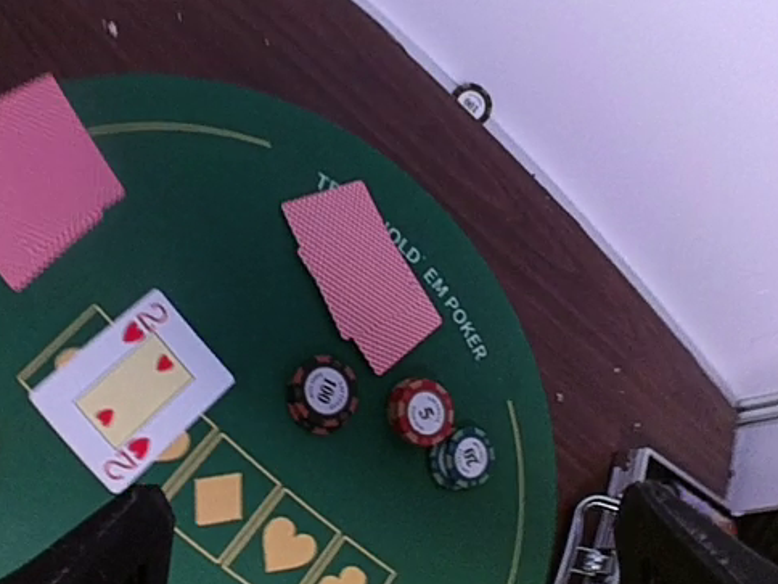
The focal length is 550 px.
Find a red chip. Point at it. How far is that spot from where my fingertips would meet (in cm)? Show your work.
Where the fingertips would meet: at (394, 526), depth ≈ 9.2 cm
Red chip: at (421, 415), depth ≈ 31.0 cm
Ahead = object depth - fingertip depth = 31.0 - 9.2 = 21.8 cm
Right of the fingertips ≈ 2.0 cm
Down from the fingertips ≈ 5.3 cm
Total distance = sqrt(ahead^2 + right^2 + down^2) = sqrt(21.8^2 + 2.0^2 + 5.3^2) = 22.5 cm
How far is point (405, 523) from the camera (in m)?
0.294
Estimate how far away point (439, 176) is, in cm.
40.7
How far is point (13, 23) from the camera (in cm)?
26.2
